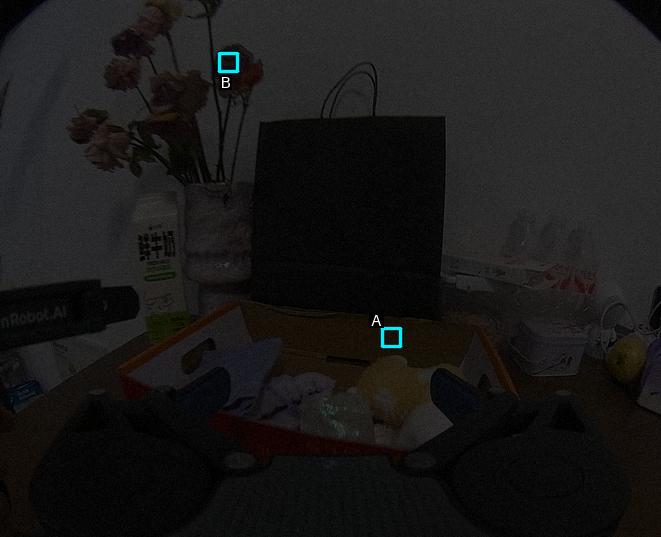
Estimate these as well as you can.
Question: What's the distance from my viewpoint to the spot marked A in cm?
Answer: 38.3 cm

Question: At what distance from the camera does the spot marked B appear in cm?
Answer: 27.2 cm

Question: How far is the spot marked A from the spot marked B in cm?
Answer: 40.3 cm

